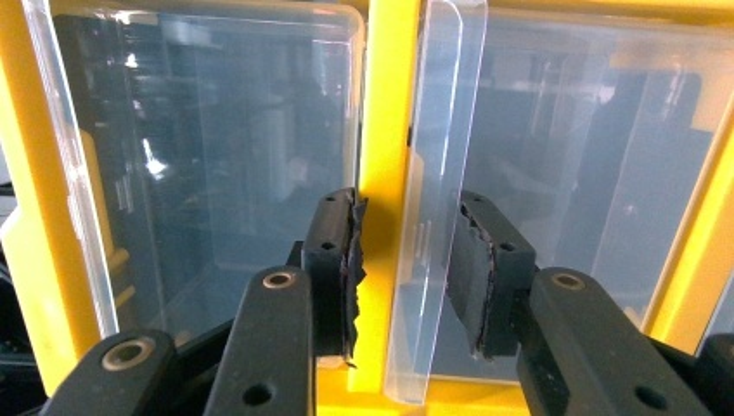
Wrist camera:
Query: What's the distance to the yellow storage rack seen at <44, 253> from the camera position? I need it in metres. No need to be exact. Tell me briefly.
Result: 0.10 m, roughly.
